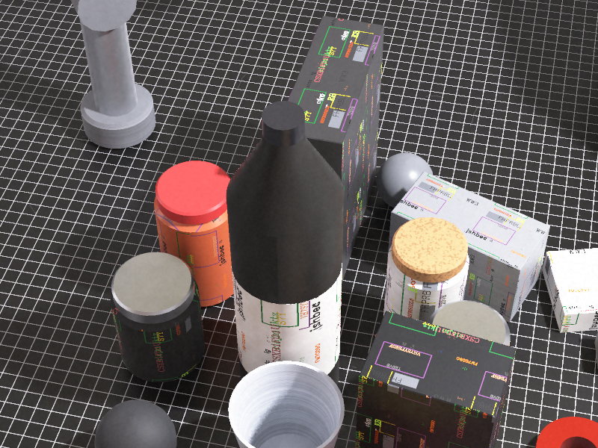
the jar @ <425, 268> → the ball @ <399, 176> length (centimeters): 20.0
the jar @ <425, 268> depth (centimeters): 95.8
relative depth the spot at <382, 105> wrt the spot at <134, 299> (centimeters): 30.6
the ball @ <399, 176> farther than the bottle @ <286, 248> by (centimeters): 28.5
